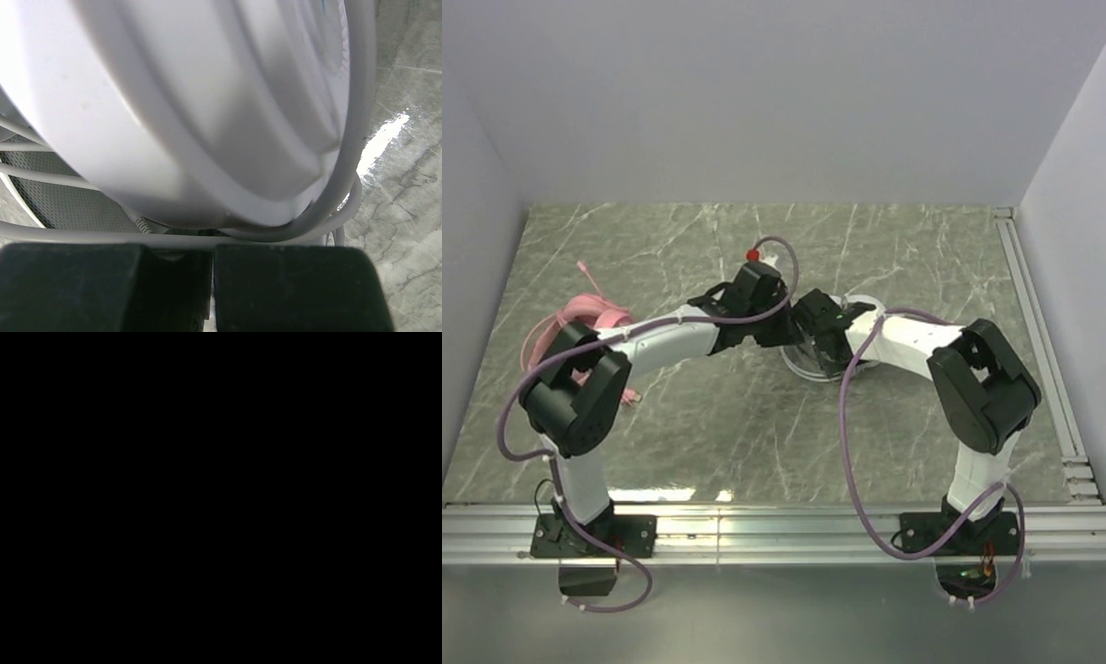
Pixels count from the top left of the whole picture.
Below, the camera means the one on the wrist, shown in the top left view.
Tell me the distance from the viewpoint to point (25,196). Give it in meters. From the lens, point (25,196) is about 0.149 meters away.
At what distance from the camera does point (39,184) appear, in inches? The estimated depth of point (39,184) from the camera is 6.1 inches.
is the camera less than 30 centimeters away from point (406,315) Yes
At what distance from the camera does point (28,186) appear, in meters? From the viewpoint of this photo, point (28,186) is 0.150 meters away.
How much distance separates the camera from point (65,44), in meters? The distance between the lens and point (65,44) is 0.035 meters.
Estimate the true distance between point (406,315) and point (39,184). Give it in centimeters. The vector from point (406,315) to point (39,184) has a length of 22.4 centimeters.
